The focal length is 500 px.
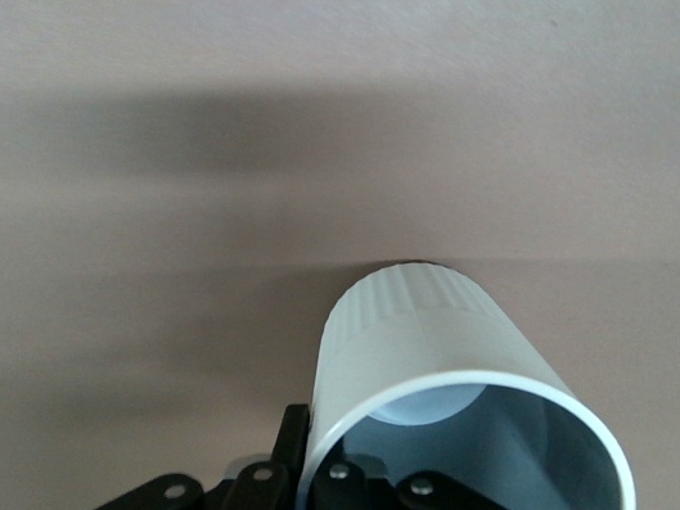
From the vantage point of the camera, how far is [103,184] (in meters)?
0.197

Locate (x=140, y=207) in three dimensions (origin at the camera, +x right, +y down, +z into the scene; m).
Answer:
(-0.080, -0.019, 0.200)

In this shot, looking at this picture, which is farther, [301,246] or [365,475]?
[301,246]

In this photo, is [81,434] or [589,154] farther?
[81,434]

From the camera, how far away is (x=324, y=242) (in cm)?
20.2

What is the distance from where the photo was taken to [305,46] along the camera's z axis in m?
0.175

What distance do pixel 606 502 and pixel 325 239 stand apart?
0.127 m

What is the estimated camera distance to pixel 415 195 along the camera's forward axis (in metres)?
0.193

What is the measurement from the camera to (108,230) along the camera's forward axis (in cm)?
20.4

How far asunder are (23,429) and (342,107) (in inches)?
8.66

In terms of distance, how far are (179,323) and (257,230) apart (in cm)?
5.7

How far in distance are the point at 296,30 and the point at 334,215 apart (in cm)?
6.9

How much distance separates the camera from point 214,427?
24.1 cm

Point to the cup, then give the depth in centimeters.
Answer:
[428,339], 13.2 centimeters

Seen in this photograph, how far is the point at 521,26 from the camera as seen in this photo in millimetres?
169

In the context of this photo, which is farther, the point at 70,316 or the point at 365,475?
the point at 70,316

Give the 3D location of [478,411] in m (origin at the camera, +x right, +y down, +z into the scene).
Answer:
(0.057, 0.064, 0.203)

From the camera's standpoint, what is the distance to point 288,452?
130 millimetres
